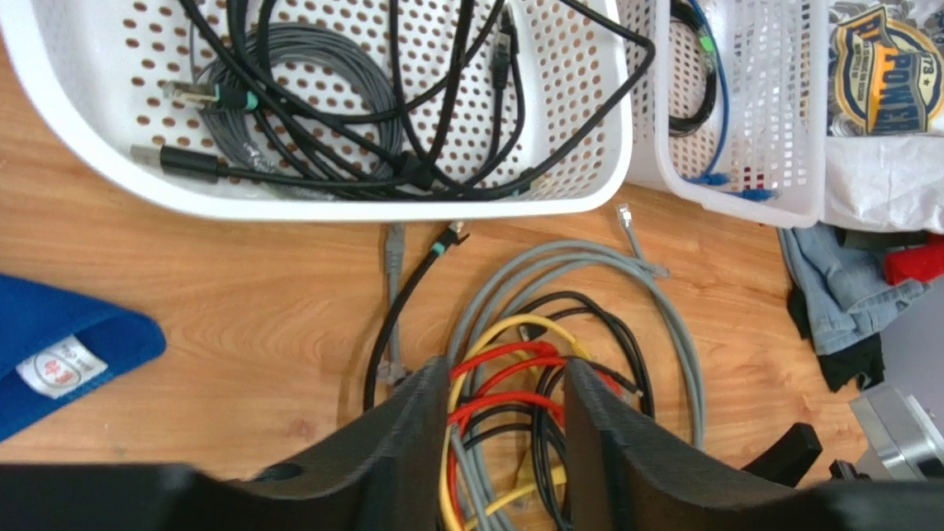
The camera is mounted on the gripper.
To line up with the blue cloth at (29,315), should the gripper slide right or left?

Left

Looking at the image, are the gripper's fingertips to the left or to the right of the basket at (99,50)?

Right

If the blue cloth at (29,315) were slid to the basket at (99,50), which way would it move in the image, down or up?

Up

